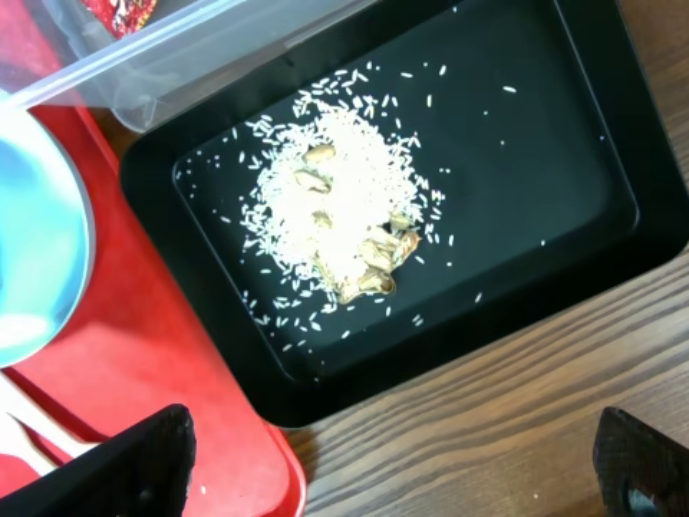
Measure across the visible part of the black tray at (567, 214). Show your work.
Physical size ≈ 27.0 cm
Edge pixels: (182, 287), (643, 77)
Size in the image = √((643 - 182)² + (287 - 77)²) = 507 px
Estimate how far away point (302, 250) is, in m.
0.287
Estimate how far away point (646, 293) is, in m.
0.292
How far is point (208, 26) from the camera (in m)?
0.185
